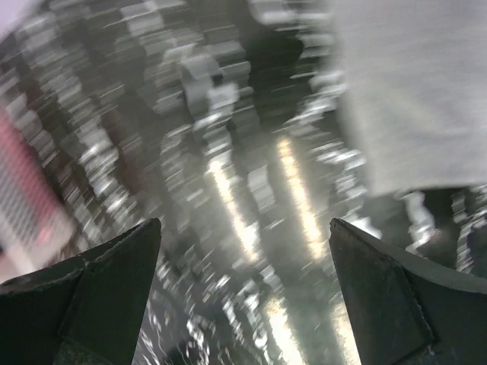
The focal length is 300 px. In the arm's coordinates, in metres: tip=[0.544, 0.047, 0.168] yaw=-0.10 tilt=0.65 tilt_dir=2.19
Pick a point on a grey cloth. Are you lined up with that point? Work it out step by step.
Grey cloth: pixel (415, 53)
Going straight down, the gripper lands at: (320, 148)
Error right in the image ≈ 0.064 m
Error up in the image ≈ 0.081 m
Image right, in the arm's axes = (cos(yaw), sin(yaw)) = (cos(-0.10), sin(-0.10)) = (0.995, -0.100)
Image up, in the arm's axes = (-sin(yaw), cos(yaw)) = (0.100, 0.995)
Move = error right × image right + error up × image up = 0.064 × (0.995, -0.100) + 0.081 × (0.100, 0.995) = (0.072, 0.074) m
New position = tip + move = (0.544, 0.047) + (0.072, 0.074) = (0.616, 0.121) m
Distance to move = √(0.072² + 0.074²) = 0.103 m
Lined up (within 0.02 m)? 0.103 ≥ 0.02, so no
